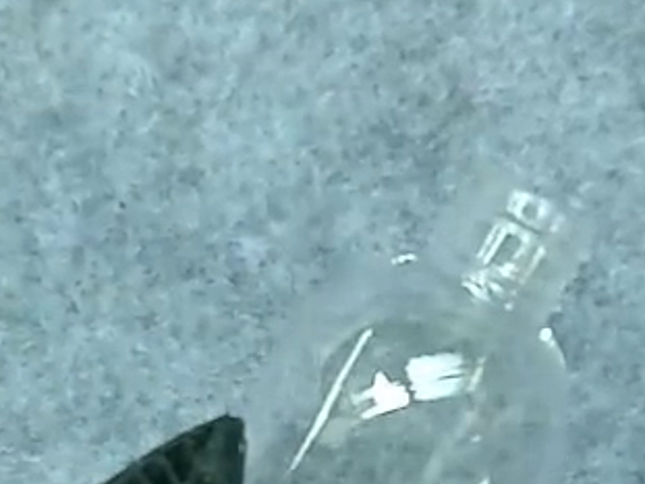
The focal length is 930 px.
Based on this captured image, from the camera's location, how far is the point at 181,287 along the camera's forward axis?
144 mm

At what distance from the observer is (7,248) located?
142 mm

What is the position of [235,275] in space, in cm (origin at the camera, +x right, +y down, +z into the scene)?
(-1.3, 0.5, 14.5)

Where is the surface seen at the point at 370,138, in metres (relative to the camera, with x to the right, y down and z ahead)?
(0.007, -0.016, 0.141)

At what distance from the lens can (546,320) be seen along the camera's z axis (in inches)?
5.90

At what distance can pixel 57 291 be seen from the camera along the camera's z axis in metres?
0.144

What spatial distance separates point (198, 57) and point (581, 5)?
0.186 ft

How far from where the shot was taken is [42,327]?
14.5cm

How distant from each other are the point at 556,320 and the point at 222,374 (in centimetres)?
5.4

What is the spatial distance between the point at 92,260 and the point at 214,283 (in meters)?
0.019

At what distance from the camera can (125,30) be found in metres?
0.136

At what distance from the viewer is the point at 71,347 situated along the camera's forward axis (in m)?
0.146

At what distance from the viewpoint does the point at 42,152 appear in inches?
5.47

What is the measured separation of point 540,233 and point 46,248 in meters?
0.076
